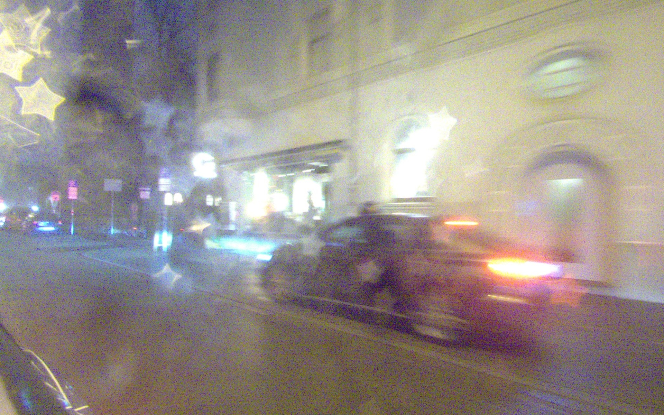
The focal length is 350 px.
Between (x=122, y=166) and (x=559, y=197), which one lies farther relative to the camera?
(x=122, y=166)

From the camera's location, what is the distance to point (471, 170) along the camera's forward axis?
290 inches

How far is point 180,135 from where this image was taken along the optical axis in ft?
138

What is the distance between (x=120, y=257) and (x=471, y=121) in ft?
37.1

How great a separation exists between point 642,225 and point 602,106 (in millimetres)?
2045

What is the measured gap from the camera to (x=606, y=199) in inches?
241

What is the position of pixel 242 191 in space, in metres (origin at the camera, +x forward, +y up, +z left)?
(12.85, 0.55, 3.14)

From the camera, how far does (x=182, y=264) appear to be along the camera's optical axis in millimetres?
9896

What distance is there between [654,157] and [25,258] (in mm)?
16345

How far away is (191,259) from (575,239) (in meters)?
10.1

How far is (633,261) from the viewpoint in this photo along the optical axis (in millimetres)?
5586

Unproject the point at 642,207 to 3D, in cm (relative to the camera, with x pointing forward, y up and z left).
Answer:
(558, -2, -510)

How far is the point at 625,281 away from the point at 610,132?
7.97ft

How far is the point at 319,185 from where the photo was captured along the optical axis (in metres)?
19.2

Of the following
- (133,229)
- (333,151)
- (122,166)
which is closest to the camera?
(333,151)

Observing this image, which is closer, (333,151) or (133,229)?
(333,151)

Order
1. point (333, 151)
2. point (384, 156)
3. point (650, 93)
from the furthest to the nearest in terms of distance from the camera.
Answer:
point (333, 151) → point (384, 156) → point (650, 93)

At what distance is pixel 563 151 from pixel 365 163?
436 centimetres

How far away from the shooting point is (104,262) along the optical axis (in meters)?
10.2

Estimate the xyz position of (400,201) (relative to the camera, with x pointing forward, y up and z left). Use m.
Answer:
(8.73, 0.13, -1.88)

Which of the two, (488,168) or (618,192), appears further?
(488,168)

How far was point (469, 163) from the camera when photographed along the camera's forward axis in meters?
7.43

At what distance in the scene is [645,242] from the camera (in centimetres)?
552
